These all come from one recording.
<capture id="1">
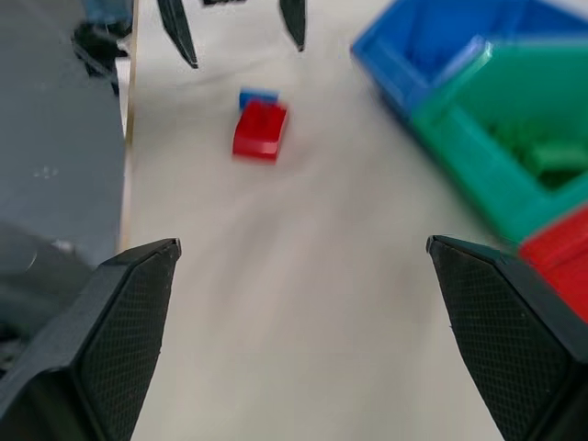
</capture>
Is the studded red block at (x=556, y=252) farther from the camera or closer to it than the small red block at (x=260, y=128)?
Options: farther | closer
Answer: closer
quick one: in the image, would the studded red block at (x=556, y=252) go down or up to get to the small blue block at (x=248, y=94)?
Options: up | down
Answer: up
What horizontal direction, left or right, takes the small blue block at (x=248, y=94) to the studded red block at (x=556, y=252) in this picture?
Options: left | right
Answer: right
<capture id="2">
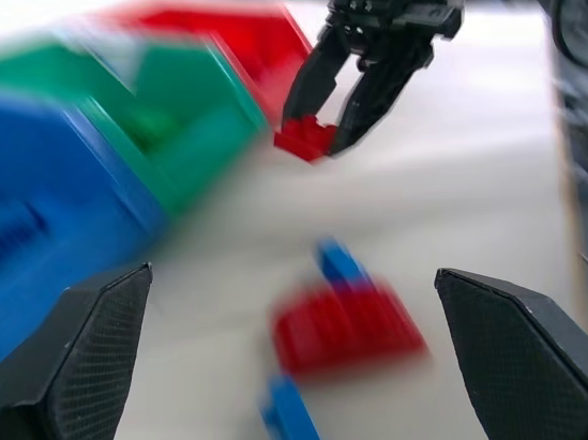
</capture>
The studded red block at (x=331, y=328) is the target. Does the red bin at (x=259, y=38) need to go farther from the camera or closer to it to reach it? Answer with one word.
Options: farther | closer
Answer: closer
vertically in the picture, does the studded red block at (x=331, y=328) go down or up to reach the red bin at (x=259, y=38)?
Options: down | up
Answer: up
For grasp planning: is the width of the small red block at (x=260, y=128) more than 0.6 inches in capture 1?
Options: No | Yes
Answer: Yes
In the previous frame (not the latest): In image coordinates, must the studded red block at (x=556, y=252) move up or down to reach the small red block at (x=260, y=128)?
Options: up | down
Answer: up
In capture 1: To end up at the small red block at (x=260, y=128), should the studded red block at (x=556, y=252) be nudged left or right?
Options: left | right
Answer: left
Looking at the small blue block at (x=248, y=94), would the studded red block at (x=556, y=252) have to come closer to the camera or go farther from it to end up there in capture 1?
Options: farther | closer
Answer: farther
